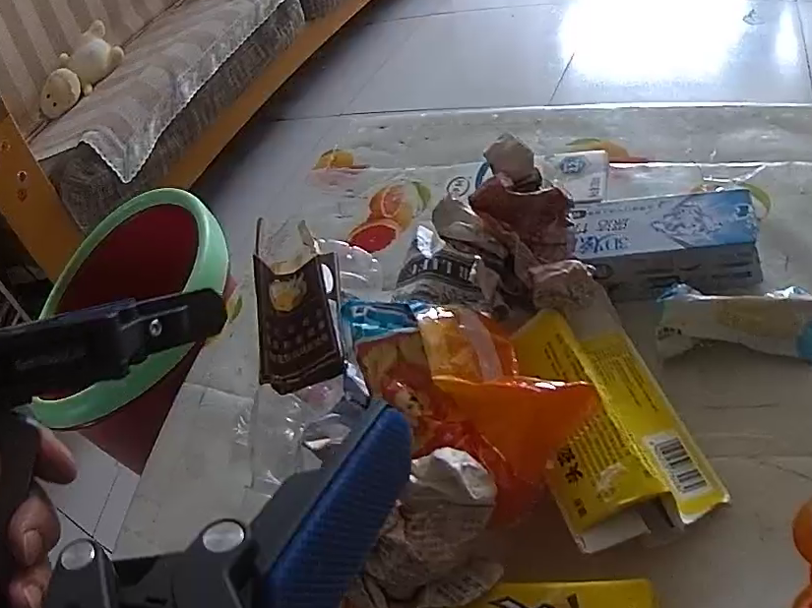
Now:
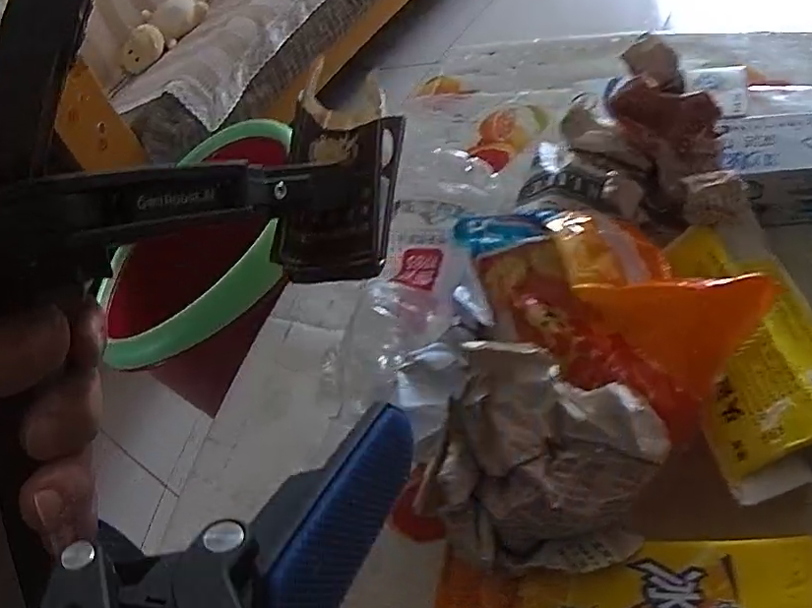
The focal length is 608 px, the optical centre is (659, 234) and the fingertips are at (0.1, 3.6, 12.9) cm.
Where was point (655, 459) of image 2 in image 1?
[486, 503]
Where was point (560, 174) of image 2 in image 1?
[433, 259]
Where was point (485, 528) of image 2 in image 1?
[371, 585]
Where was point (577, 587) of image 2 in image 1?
out of view
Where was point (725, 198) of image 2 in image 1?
[569, 285]
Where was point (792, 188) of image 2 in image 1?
[640, 268]
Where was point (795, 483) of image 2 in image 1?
[631, 534]
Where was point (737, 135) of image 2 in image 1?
[592, 219]
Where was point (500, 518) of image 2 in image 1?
[382, 578]
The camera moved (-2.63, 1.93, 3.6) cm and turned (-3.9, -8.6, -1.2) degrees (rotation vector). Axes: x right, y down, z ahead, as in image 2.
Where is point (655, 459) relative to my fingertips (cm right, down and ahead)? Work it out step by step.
Match in image 1: (486, 503)
Lens distortion: too large to triangulate
Estimated depth ~ 17.1 cm
Right of the camera ~ -0.1 cm
Down from the camera ~ 6.7 cm
From the fingertips = (right, down, depth) - fingertips = (-0.1, 6.7, 17.1) - (0.1, 3.6, 12.9) = (-0.2, 3.1, 4.2) cm
Is that point where the fingertips would close? no
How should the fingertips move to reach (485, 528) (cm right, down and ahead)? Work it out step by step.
Match in image 1: (371, 585)
Lens distortion: too large to triangulate
Estimated depth ~ 15.8 cm
Right of the camera ~ -5.1 cm
Down from the camera ~ 8.7 cm
From the fingertips = (right, down, depth) - fingertips = (-5.1, 8.7, 15.8) - (0.1, 3.6, 12.9) = (-5.2, 5.1, 2.9) cm
Is that point where the fingertips would close? no
